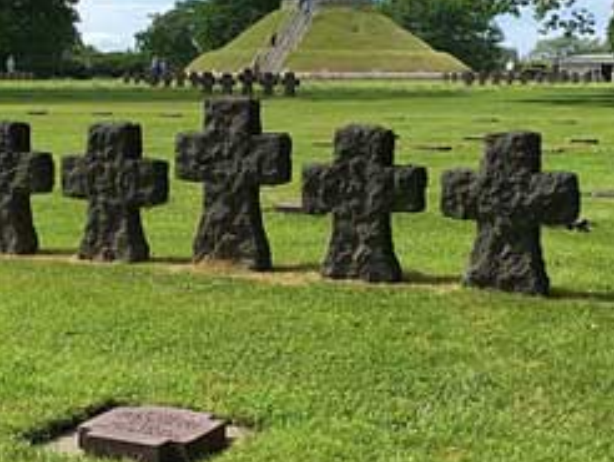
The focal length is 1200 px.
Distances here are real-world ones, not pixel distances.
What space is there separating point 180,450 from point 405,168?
3.38 meters

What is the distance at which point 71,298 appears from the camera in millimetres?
6724

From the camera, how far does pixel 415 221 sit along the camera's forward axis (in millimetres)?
10082

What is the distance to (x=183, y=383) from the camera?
5035 millimetres

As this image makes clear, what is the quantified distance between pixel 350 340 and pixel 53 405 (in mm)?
1689

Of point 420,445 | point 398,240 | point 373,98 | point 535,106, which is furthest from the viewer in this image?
point 373,98

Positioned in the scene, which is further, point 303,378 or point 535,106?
point 535,106

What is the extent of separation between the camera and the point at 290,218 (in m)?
10.2

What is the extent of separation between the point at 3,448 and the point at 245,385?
1172 millimetres

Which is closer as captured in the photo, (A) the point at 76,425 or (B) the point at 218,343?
(A) the point at 76,425

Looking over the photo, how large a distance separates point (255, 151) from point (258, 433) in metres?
3.30

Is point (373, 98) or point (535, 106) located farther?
point (373, 98)

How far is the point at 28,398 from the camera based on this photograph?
4778 millimetres

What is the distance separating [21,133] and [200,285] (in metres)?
1.86

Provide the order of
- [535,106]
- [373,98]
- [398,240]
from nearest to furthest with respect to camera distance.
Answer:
1. [398,240]
2. [535,106]
3. [373,98]

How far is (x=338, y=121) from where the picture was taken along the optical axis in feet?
80.6

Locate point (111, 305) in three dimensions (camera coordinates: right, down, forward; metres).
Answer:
(-1.08, 0.41, 6.53)

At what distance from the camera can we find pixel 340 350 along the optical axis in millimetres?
5647

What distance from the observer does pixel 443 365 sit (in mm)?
5409

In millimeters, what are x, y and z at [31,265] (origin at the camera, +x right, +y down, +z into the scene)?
(-1800, 229, 7704)

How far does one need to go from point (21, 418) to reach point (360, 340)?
190 centimetres

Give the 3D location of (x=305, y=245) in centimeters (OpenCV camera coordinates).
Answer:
(-1, 11, 874)

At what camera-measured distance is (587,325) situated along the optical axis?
6.20m
